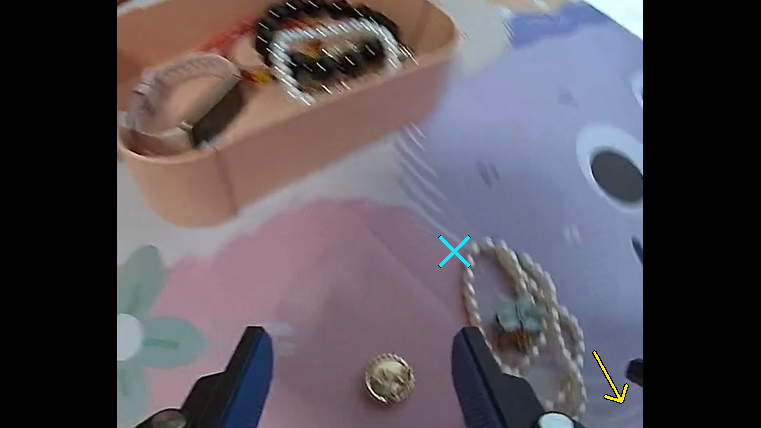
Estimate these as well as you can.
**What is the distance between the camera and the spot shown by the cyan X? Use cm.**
around 19.7 centimeters

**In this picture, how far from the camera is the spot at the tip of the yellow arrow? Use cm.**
around 16.5 centimeters

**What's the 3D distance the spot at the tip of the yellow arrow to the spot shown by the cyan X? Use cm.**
around 10.6 centimeters

